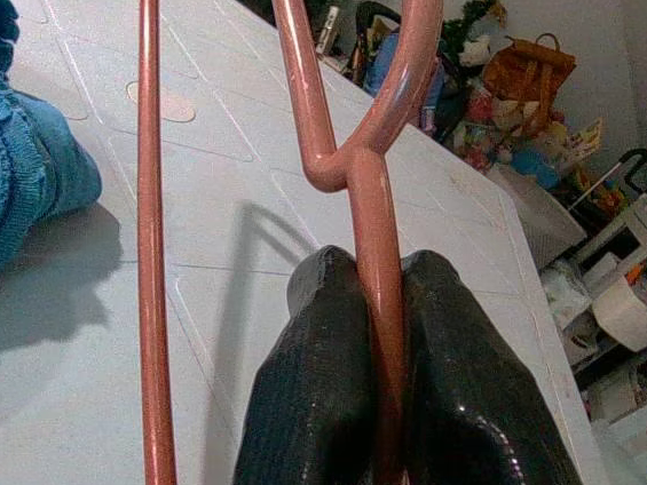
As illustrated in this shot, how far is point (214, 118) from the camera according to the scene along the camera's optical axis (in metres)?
0.383

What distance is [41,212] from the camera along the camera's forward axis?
158 mm

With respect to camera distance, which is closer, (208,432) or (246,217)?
(208,432)

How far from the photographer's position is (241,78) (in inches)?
18.91

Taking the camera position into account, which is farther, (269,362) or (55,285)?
(55,285)

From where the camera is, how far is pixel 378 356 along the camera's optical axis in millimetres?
75

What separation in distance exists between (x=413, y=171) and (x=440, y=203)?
59 mm

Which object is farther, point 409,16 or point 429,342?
point 409,16

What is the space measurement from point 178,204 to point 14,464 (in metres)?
0.161

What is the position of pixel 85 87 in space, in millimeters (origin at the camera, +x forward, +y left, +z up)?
(317, 159, 104)

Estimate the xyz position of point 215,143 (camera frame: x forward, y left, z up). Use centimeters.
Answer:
(35.3, 8.1, 7.4)

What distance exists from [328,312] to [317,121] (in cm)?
6.0

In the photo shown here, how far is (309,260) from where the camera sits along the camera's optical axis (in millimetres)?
92

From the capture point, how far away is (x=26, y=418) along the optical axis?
0.494ft

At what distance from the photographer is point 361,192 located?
0.092 metres

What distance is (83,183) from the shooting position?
7.51 inches

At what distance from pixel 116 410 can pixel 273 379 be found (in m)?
0.131

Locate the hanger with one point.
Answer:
[363,174]
